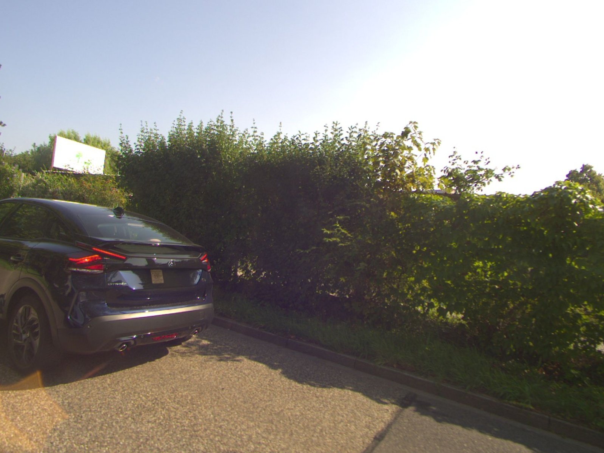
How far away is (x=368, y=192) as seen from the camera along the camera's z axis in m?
6.38

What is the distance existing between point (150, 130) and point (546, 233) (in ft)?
25.9

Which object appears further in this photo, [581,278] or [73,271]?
[581,278]

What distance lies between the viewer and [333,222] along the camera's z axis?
581cm

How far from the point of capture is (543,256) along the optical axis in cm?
454

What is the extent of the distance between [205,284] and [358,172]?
344cm

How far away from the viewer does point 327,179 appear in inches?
236

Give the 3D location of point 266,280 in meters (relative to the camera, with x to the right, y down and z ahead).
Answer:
(-0.65, 0.95, 6.77)

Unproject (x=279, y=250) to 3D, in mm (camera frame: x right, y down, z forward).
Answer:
(-393, 404, 6561)

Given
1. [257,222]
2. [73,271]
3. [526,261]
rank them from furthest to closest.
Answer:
[257,222], [526,261], [73,271]

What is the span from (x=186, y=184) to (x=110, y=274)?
5017 mm

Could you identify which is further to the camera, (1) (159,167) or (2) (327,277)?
(1) (159,167)

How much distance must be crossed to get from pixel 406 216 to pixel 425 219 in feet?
1.00

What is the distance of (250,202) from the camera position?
709 cm

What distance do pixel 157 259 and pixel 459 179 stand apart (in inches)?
156

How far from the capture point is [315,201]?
6137mm

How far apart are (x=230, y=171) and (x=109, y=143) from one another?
50322mm

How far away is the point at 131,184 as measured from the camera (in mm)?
9075

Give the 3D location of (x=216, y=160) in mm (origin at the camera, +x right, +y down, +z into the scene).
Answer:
(-1696, -1255, 7440)

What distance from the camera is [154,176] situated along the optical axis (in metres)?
8.13

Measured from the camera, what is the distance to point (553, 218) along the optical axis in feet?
14.9

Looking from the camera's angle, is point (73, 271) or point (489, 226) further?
point (489, 226)

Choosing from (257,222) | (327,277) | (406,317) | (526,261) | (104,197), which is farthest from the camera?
(104,197)
